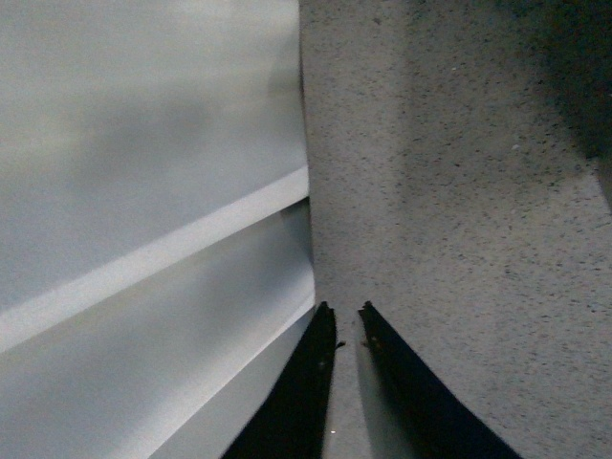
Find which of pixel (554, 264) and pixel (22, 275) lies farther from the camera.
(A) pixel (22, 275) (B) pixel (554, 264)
B
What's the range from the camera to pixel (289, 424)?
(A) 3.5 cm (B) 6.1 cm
B
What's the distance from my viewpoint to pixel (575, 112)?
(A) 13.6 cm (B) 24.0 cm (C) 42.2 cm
B
